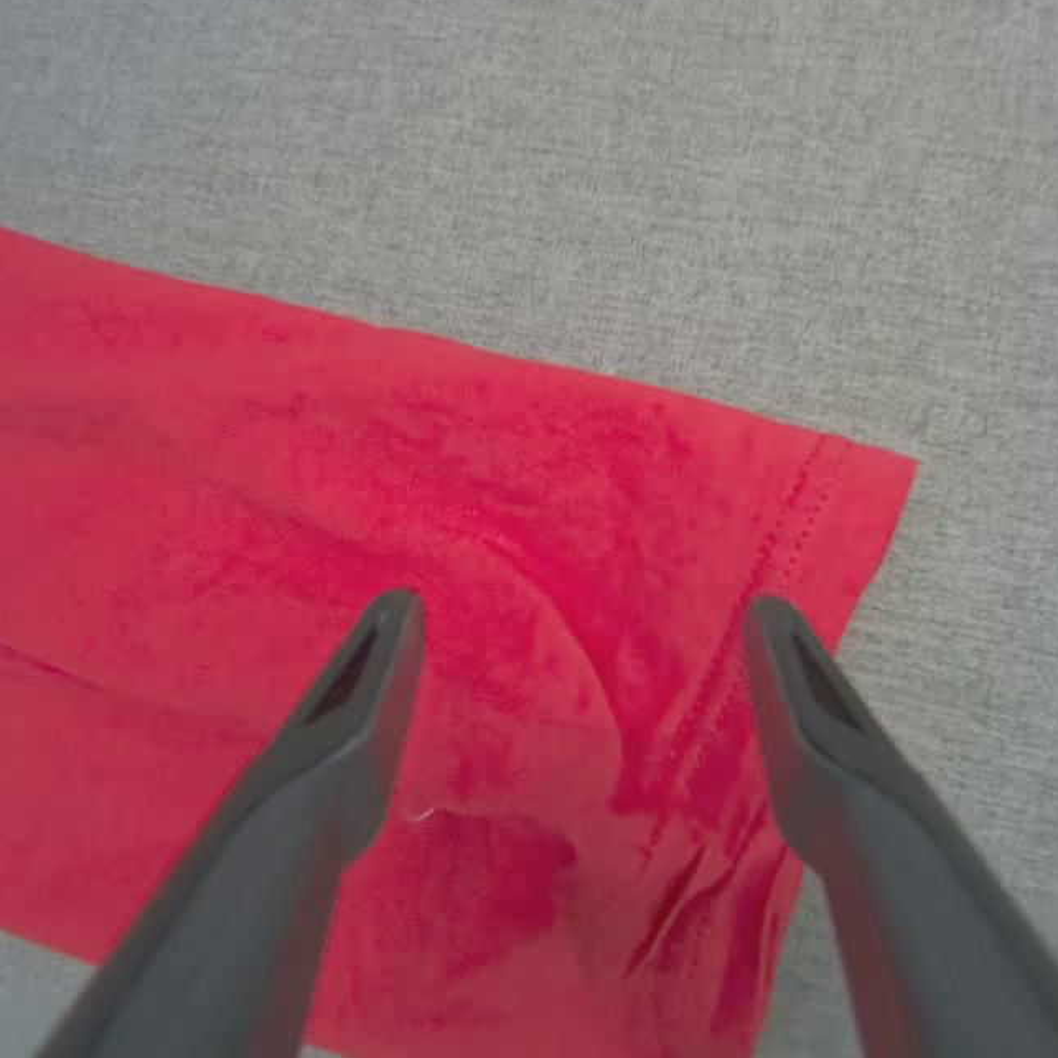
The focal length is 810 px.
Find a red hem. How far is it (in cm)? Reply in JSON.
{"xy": [684, 610], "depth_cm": 14.8}
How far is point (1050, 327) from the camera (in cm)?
14.6
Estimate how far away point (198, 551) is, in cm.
16.8
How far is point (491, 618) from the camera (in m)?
0.153
